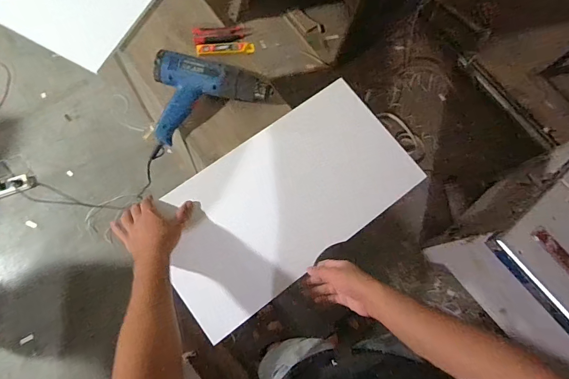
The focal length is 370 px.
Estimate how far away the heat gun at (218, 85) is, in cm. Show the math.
Edges: (156, 81), (269, 82)
Real size parallel to the image plane ~ 23.7 cm
Size in pixels = sqrt((269 - 156)**2 + (82 - 81)**2) = 113 px
Depth = focal length * real size / size in pixels = 370 * 23.7 / 113 = 77.6 cm
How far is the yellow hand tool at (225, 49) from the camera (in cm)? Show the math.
Edges: (195, 50), (254, 47)
Real size parallel to the image plane ~ 13.6 cm
Size in pixels = sqrt((254 - 195)**2 + (50 - 47)**2) = 59 px
Depth = focal length * real size / size in pixels = 370 * 13.6 / 59 = 85.3 cm
